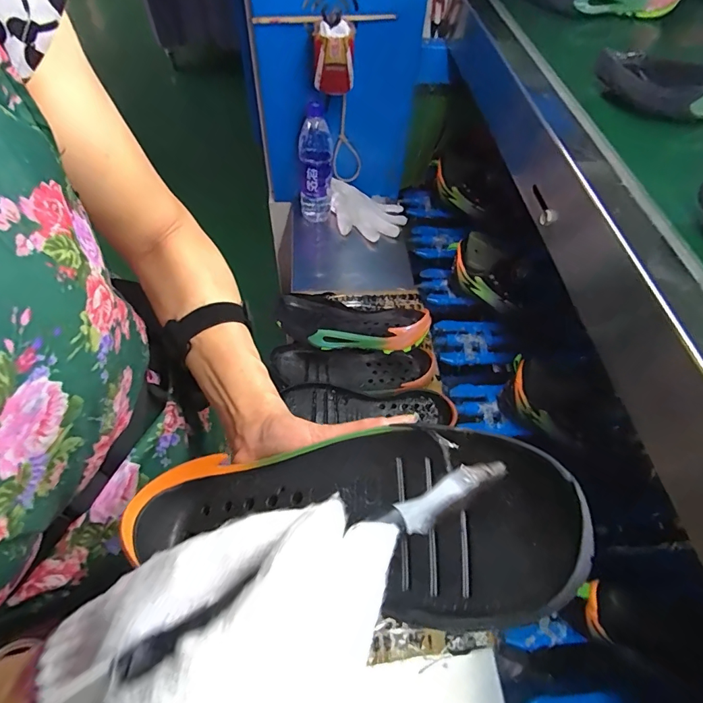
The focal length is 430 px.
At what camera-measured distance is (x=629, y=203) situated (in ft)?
1.21

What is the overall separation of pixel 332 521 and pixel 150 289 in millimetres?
295

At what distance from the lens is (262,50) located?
2.392ft

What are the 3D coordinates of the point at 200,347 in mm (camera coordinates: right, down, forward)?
(-121, -3, 343)

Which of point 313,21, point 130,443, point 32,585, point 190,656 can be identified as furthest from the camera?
point 313,21

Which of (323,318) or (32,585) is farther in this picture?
(323,318)

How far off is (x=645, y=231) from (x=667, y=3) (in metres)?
0.54

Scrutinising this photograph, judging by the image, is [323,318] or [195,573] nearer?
[195,573]

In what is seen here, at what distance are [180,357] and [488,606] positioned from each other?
0.945ft

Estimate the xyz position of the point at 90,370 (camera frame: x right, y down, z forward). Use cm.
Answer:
(-13.6, 1.0, 22.4)

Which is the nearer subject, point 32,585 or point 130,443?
point 32,585

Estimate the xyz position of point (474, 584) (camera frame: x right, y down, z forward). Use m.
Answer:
(0.056, 0.106, 0.195)

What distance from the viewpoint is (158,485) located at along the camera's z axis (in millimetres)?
268

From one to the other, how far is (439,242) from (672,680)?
2.533ft

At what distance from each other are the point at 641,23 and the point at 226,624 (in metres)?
0.91

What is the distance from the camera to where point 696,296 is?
31.3 cm

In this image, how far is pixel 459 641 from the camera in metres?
0.50

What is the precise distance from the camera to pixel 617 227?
343 mm

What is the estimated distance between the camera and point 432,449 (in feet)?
0.78

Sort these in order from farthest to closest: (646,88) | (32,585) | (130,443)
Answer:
(646,88), (130,443), (32,585)

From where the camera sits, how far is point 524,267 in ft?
2.41

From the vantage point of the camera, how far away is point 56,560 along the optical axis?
0.929 ft

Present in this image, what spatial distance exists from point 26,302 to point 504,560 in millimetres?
235
